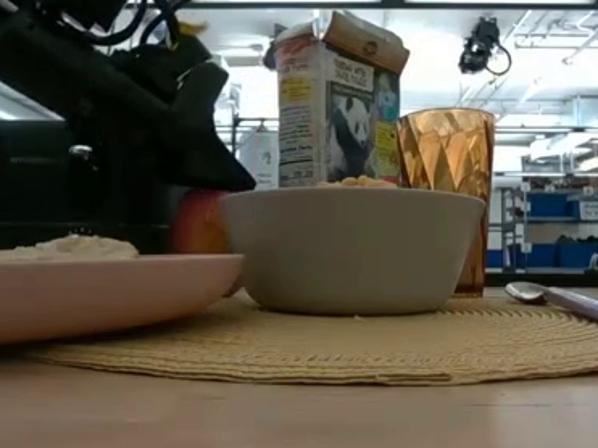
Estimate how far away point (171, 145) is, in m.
0.355
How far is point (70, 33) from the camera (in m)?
0.368
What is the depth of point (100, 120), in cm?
37.5
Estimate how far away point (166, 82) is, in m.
0.394
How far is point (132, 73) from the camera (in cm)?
38.8
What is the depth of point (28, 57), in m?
0.349
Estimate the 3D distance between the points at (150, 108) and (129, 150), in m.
0.037
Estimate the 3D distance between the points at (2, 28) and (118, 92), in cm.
7.9
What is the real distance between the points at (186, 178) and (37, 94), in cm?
11.9
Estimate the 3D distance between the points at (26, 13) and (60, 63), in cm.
3.8
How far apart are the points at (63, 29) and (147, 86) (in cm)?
6.5
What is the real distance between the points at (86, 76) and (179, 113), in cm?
8.9
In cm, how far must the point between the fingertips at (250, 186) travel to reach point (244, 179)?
1.4
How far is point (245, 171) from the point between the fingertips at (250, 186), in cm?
1.6
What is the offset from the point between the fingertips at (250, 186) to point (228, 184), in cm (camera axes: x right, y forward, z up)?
-1.5, -2.0, 0.1
